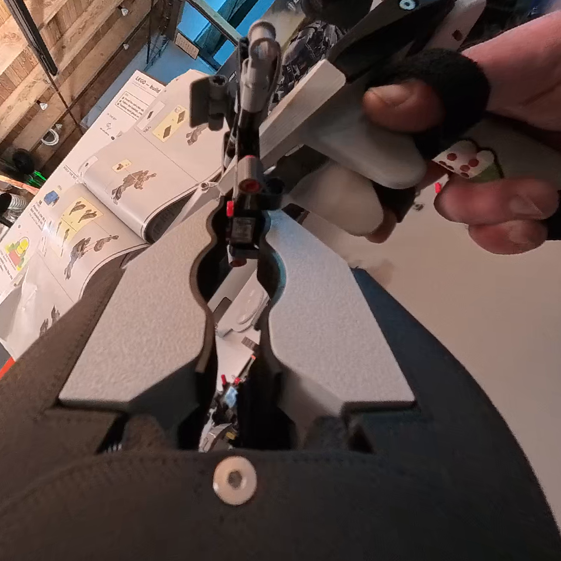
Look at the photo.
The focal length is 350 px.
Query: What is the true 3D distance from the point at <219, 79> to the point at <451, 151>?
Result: ~4.2 in.
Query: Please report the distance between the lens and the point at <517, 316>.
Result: ~9.6 in.
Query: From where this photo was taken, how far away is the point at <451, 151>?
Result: ~6.3 in.
